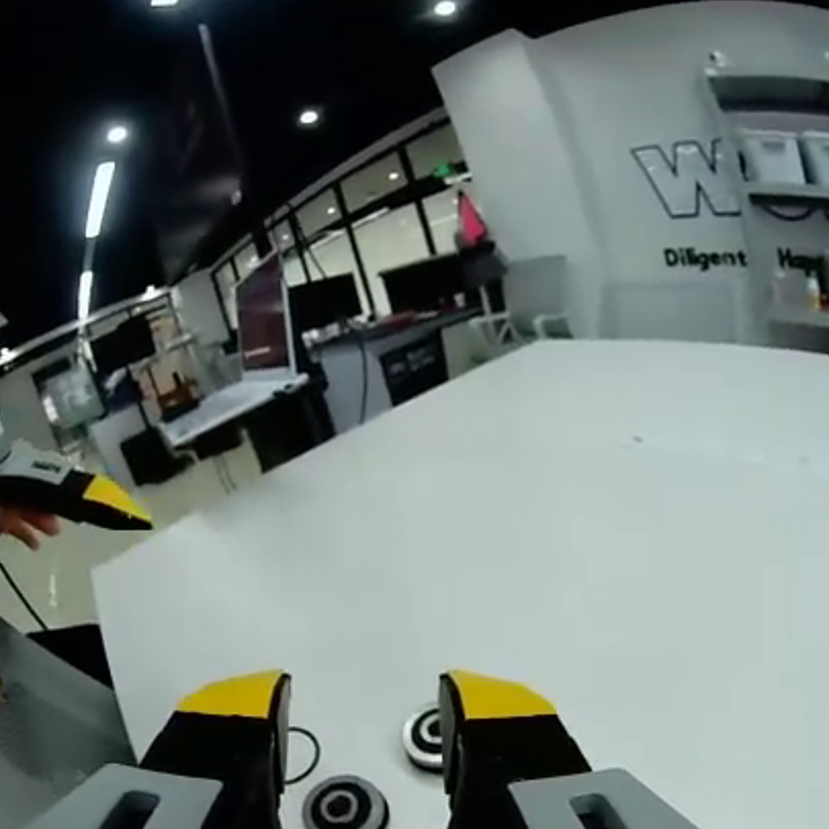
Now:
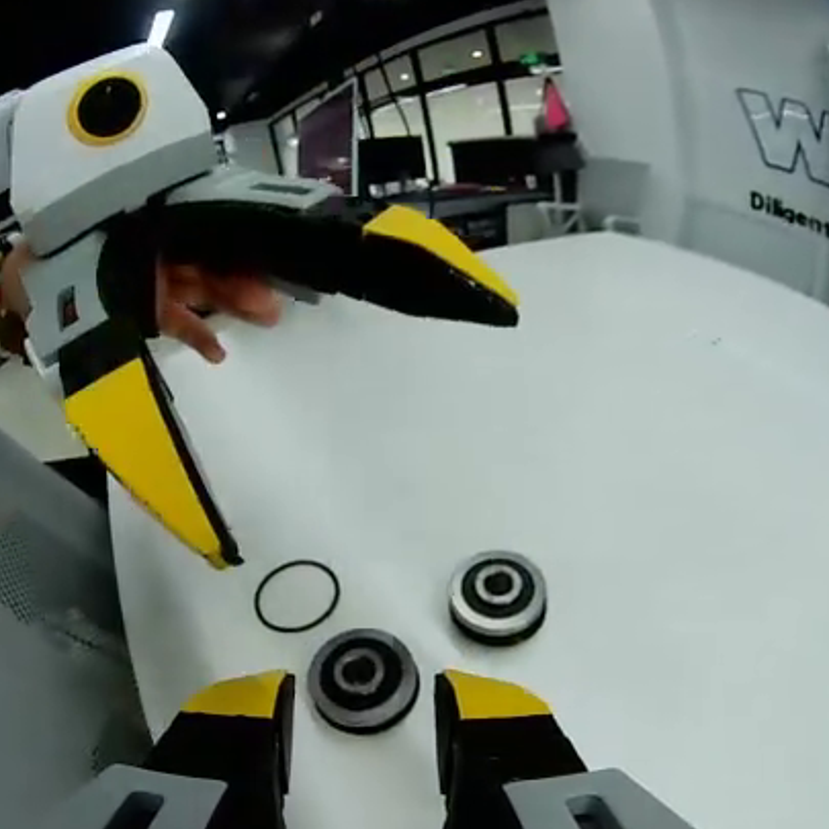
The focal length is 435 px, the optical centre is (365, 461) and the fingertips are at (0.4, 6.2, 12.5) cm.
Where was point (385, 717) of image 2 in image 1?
out of view
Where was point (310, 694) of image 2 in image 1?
[303, 827]
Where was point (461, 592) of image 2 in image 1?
[411, 739]
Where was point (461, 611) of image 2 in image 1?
[414, 753]
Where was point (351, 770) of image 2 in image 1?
out of view
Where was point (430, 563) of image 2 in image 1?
[390, 713]
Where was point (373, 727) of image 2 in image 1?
out of view
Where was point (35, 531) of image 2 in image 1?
[42, 706]
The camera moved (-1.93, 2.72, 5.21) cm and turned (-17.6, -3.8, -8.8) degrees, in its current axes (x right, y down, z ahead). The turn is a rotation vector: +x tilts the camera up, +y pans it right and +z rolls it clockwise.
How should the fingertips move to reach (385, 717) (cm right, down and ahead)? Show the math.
Match in image 1: out of view, so can't triangulate
Depth by eye ≈ 13.7 cm
Right of the camera ≈ 0.7 cm
Down from the camera ≈ 9.2 cm
From the fingertips = (right, down, depth) − fingertips = (0.7, 9.2, 13.7) − (0.4, 6.2, 12.5) = (0.3, 3.0, 1.2) cm
Is that point where the fingertips would close? no
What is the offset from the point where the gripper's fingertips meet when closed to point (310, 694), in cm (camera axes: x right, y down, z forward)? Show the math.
Match in image 1: (303, 827)
Lens distortion: too large to triangulate
Depth by eye ≈ 14.7 cm
Right of the camera ≈ -2.1 cm
Down from the camera ≈ 8.9 cm
From the fingertips = (right, down, depth) − fingertips = (-2.1, 8.9, 14.7) − (0.4, 6.2, 12.5) = (-2.5, 2.7, 2.2) cm
Is that point where the fingertips would close? no
